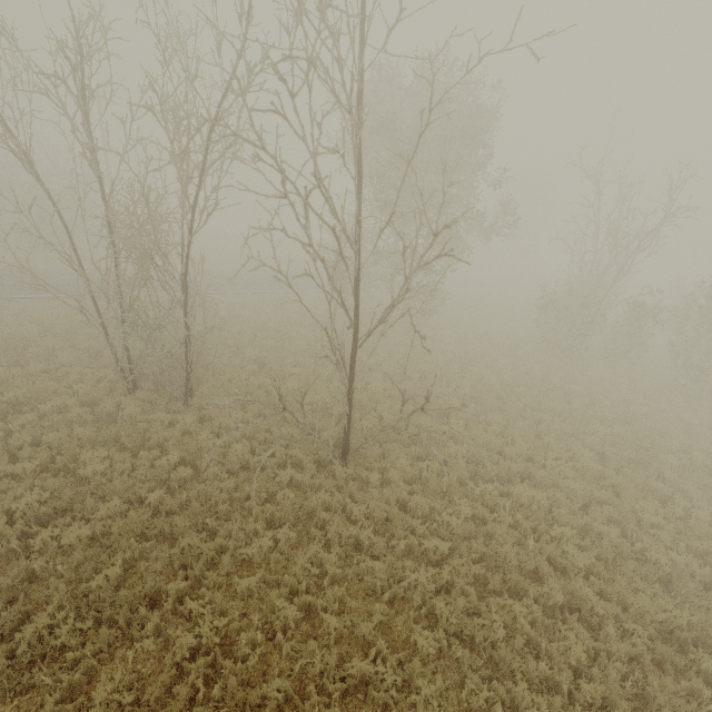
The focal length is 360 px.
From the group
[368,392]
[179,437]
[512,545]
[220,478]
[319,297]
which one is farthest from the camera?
[319,297]

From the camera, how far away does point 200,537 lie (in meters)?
7.03

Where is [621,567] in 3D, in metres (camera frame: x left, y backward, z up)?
(-5.87, -7.87, -4.69)

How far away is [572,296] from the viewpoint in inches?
758

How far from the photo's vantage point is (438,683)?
5.41 meters

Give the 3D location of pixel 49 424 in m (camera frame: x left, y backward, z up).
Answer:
(8.69, -10.09, -1.94)

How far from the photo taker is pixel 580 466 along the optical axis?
11.1 metres

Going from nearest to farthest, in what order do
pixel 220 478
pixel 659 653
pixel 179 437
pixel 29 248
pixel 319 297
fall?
pixel 659 653, pixel 220 478, pixel 179 437, pixel 319 297, pixel 29 248

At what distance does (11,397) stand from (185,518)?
24.6 ft

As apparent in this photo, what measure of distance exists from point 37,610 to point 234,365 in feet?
32.3

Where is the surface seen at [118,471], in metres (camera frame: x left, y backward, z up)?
(5.83, -8.73, -2.83)

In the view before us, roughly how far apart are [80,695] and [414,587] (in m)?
5.56

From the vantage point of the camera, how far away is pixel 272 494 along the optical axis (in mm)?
8672

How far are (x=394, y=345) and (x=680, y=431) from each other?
12099 millimetres

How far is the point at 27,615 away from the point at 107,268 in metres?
8.49

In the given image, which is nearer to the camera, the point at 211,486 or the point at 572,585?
the point at 572,585

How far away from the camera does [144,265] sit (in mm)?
9453

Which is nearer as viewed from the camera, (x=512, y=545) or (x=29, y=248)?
(x=512, y=545)

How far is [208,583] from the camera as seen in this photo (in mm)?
6703

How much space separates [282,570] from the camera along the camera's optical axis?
7246mm

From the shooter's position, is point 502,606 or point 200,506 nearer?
point 502,606

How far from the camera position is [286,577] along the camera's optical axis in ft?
22.3

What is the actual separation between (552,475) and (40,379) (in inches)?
655
